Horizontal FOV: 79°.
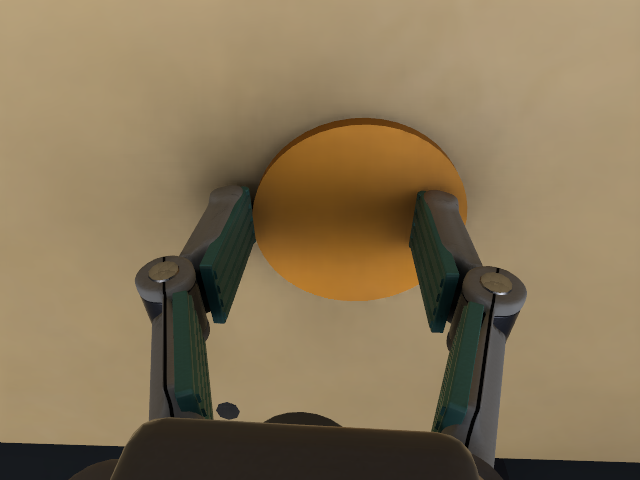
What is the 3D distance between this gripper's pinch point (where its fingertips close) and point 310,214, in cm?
1.3

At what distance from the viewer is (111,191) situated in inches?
5.85

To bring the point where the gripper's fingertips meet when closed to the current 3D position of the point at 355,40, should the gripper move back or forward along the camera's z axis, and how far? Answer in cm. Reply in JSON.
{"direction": "back", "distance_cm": 2.2}

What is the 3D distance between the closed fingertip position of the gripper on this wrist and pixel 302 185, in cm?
2.0

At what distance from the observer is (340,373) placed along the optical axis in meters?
0.216

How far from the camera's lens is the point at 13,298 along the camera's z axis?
188 millimetres

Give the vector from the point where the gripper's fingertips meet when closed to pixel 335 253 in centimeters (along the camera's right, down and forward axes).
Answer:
(0.2, 0.7, 1.9)

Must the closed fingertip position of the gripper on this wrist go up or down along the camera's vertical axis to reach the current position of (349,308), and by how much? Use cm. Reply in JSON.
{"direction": "down", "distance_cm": 3.4}

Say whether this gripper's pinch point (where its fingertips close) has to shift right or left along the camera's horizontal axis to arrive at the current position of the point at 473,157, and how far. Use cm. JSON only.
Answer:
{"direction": "right", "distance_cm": 4.9}

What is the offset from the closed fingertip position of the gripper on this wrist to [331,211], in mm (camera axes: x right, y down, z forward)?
(0, -9, 7)

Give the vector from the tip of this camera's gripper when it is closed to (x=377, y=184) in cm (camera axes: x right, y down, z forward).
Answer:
(1.6, -1.7, -0.1)

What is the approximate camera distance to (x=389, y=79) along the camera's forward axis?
120mm

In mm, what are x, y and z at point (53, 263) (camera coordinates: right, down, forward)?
(-118, 10, 173)

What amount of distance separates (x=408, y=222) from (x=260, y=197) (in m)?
0.055

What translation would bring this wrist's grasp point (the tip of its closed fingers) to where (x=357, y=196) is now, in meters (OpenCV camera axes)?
(0.010, -0.014, 0.003)

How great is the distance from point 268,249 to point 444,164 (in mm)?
73

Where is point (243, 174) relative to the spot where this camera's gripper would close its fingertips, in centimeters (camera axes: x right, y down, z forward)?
(-3.2, -2.2, 0.6)

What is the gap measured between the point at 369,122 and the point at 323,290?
0.075 m

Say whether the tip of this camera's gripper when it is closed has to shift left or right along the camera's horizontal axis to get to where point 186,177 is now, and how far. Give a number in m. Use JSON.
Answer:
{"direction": "left", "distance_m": 0.053}

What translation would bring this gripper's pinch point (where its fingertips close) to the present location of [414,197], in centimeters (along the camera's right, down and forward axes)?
(3.0, -1.3, 0.2)
